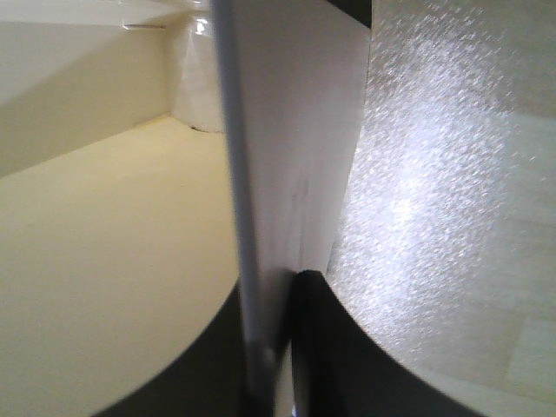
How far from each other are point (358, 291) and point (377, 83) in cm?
30.7

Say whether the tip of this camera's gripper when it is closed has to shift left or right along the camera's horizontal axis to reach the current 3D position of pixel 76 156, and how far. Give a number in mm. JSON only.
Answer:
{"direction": "left", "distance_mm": 192}

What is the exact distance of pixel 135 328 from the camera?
0.723 feet

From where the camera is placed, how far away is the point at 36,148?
1.291 ft

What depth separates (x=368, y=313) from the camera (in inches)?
26.04

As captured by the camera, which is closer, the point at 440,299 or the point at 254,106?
the point at 254,106

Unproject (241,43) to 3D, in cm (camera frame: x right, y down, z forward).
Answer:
(-0.5, -2.2, 6.2)

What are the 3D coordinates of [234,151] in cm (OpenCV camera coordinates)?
(-0.7, -0.6, 6.5)

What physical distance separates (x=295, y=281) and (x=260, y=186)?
1.69 inches

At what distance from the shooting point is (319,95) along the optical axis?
0.12 m

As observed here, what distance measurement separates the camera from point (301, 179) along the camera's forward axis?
113mm

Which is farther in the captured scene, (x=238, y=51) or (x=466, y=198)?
(x=466, y=198)

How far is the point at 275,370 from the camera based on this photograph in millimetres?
93

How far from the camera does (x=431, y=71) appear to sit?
21.14 inches

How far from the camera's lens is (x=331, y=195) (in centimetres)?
23.6

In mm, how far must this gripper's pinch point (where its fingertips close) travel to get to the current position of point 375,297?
565

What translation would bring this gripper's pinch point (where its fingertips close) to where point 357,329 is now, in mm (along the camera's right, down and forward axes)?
(15, -4, -36)

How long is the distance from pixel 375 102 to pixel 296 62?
0.51m

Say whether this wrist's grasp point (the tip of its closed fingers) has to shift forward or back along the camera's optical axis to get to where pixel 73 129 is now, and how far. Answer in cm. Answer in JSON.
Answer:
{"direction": "forward", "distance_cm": 29.1}

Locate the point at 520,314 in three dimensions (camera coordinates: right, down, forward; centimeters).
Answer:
(33.4, 16.6, 60.1)

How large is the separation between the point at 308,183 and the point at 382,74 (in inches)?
18.54

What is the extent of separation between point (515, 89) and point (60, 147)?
0.47 m

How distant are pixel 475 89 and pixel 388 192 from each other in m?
0.15

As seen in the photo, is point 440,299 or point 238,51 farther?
point 440,299

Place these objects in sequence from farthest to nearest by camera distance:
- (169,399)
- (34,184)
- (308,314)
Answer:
(34,184) > (308,314) > (169,399)

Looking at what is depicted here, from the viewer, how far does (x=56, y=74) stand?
38.5 centimetres

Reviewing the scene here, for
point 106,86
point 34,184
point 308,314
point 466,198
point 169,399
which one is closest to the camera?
point 169,399
